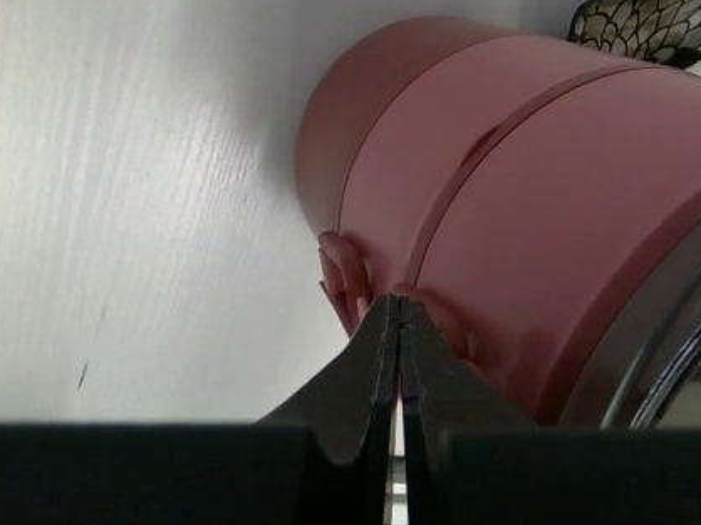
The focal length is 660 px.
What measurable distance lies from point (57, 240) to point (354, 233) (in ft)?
0.528

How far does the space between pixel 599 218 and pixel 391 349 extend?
6.0 centimetres

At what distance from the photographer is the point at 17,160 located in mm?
297

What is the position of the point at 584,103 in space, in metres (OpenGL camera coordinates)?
(0.063, 0.043, -0.168)

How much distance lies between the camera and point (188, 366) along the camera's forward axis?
1.210 feet

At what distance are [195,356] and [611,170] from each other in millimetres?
275

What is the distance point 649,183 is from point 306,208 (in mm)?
201

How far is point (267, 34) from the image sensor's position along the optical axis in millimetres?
305

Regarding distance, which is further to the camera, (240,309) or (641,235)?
(240,309)

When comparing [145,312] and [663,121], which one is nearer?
[663,121]

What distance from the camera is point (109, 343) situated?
34.8 centimetres

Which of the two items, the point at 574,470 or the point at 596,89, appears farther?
the point at 596,89

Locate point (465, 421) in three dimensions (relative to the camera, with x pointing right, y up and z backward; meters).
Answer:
(0.014, -0.019, -0.080)

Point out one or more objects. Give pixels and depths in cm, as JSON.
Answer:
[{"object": "red clasp", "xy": [351, 279], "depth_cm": 22.2}]

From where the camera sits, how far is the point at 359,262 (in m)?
0.225

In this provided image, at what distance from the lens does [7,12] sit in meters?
0.271

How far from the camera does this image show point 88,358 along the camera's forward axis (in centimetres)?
34.8

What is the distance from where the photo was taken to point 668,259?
0.398 feet
